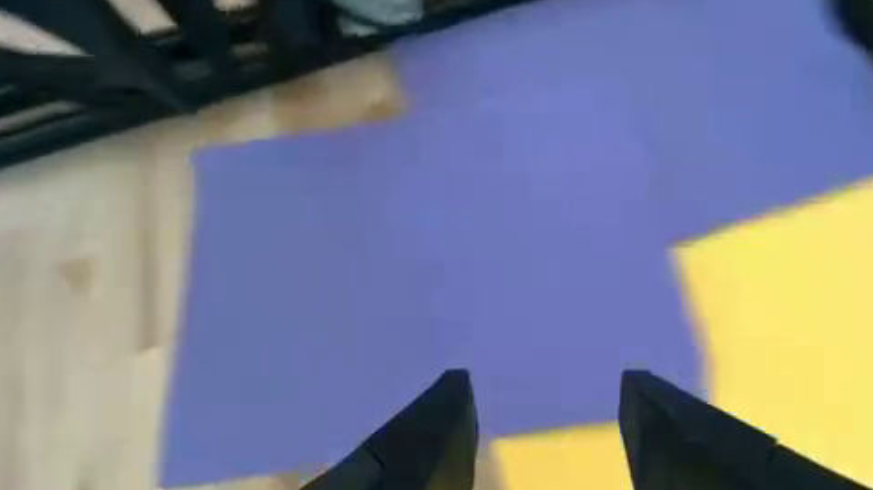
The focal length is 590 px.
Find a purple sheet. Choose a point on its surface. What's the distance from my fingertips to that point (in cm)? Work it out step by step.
Where the fingertips would meet: at (560, 398), depth ≈ 10.9 cm
Purple sheet: at (423, 243), depth ≈ 37.2 cm
Ahead = object depth - fingertip depth = 37.2 - 10.9 = 26.3 cm
Right of the fingertips ≈ -6.1 cm
Down from the fingertips ≈ -5.3 cm
Straight-line distance = √(ahead² + right² + down²) = √(26.3² + (-6.1)² + (-5.3)²) = 27.5 cm
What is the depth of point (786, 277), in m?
0.335
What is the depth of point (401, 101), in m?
0.426
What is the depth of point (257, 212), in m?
0.399
